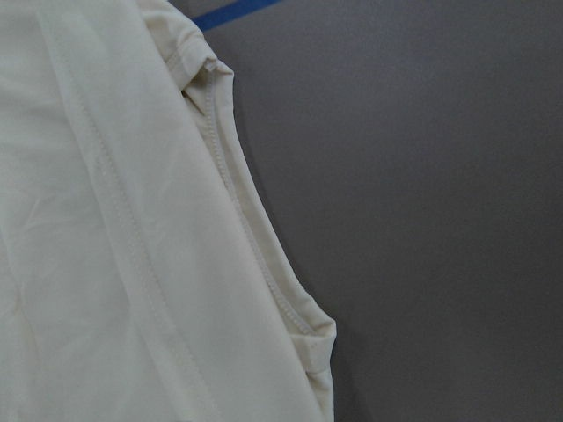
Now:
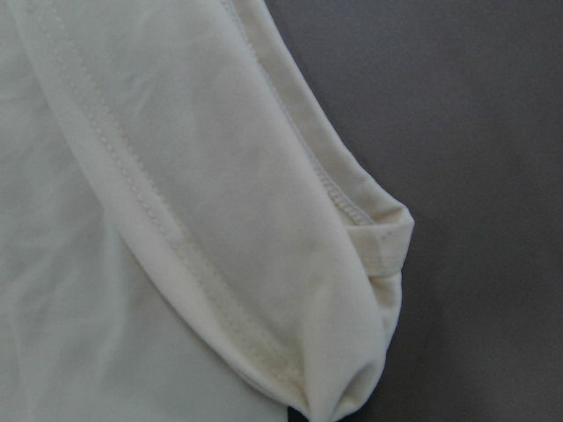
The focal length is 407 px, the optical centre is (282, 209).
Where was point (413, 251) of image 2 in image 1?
[337, 355]
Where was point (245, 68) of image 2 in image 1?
[230, 223]
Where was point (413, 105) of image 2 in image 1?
[345, 252]
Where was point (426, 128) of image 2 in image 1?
[353, 269]
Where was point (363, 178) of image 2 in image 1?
[306, 301]
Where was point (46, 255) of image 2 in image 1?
[89, 330]
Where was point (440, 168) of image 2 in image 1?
[360, 298]
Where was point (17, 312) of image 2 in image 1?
[66, 368]
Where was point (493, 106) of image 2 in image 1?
[401, 259]
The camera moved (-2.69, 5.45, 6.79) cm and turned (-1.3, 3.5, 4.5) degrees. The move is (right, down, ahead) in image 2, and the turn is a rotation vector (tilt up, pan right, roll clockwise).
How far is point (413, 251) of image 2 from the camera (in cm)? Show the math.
Match in image 1: (337, 355)
Lens distortion: small
With the camera's turn undone = (337, 355) rotated by (1.3, -3.5, -4.5) degrees = (322, 340)
Disparity in x = 322 - 413 = -91 px
Pixels from centre = 322 - 282 = 40 px
Depth = (focal length * move right - pixels from centre * move ahead) / disparity = (407 * (-2.69) - 40 * 6.79) / (-91) = (-1094.83 - 271.6) / (-91) = -1366.43 / (-91) = 15.0 cm
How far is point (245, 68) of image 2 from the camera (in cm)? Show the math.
Match in image 1: (230, 223)
Lens distortion: small
With the camera's turn undone = (230, 223) rotated by (1.3, -3.5, -4.5) degrees = (205, 219)
Disparity in y = 219 - 68 = 151 px
Pixels from centre = 219 - 209 = 10 px
Depth = (focal length * move down - pixels from centre * move ahead) / disparity = (407 * 5.45 - 10 * 6.79) / 151 = (2218.15 - 67.9) / 151 = 2150.25 / 151 = 14.2 cm
